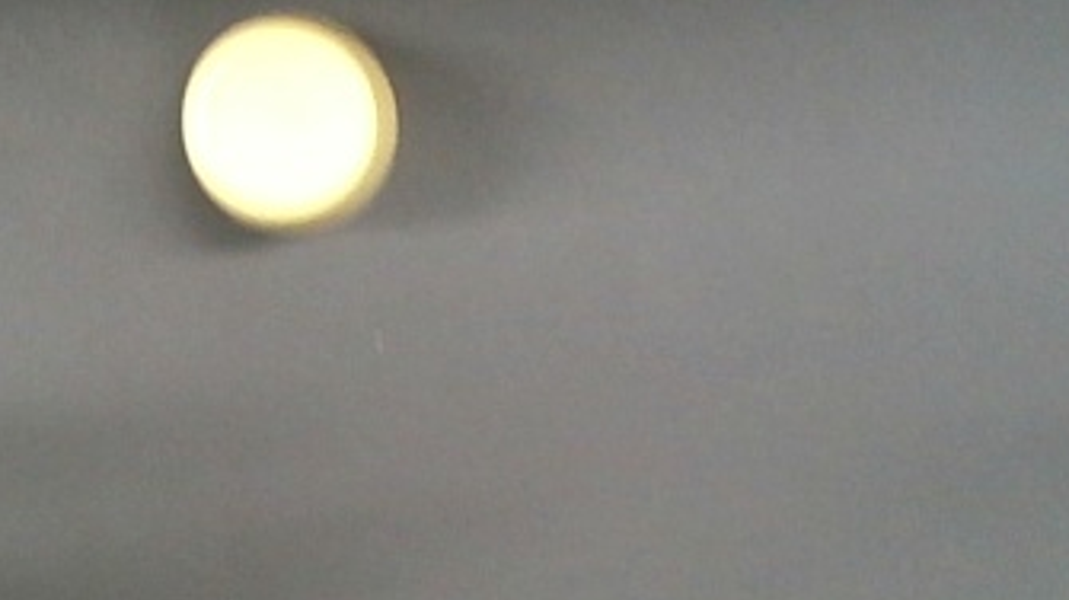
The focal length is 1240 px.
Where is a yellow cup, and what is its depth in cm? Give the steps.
Location: (288, 119)
Opposite edges: (290, 14), (290, 231)
Apparent size = 231 − 14 = 217 px
Real size ≈ 6.4 cm
Distance from the camera = focal length × real size / apparent size = 1240 × 6.4 / 217 = 36.6 cm
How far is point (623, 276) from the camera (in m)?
0.46
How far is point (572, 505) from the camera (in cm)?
47.1
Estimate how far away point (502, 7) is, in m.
0.45
